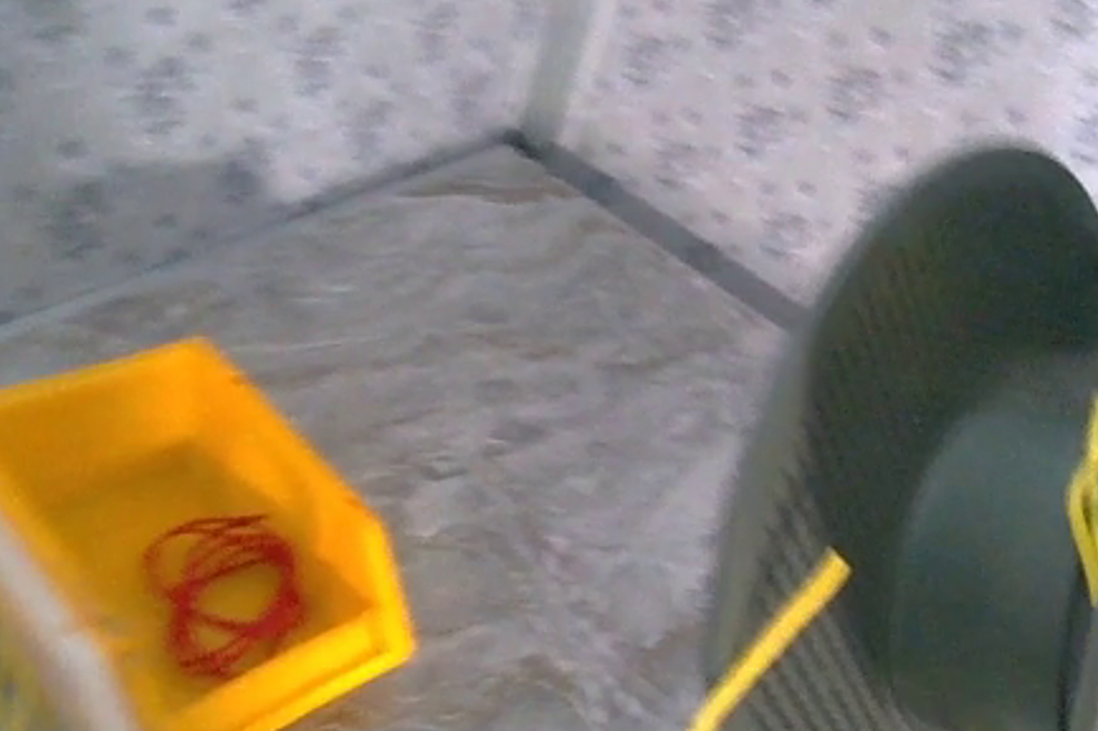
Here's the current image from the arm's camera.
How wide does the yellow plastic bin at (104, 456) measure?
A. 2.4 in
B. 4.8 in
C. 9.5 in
B
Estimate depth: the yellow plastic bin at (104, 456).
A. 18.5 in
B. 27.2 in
A
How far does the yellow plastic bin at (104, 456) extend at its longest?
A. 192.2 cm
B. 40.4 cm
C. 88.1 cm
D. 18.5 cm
D
